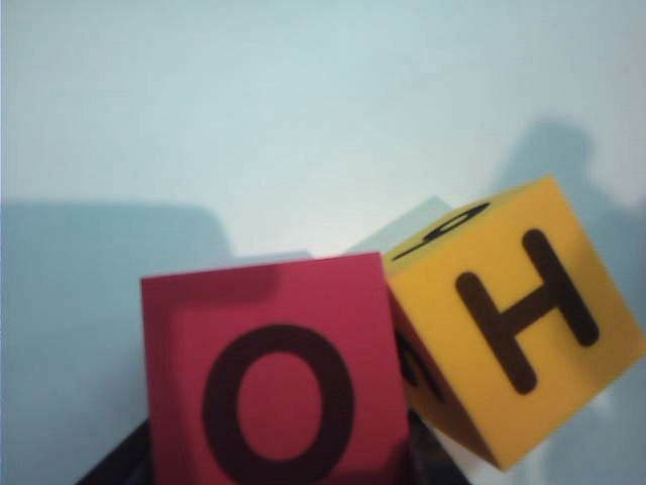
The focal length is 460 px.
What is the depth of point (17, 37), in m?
0.137
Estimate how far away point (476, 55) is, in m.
0.166
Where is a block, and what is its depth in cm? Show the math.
Position in the image: (277, 388)
Endpoints: (148, 388), (398, 367)
Size in pixels = √((398 - 148)² + (388 - 367)²) = 251 px
Physical size ≈ 4.8 cm
Distance from the camera = focal length × physical size / size in pixels = 460 × 4.8 / 251 = 8.8 cm
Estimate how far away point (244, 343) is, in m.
0.089
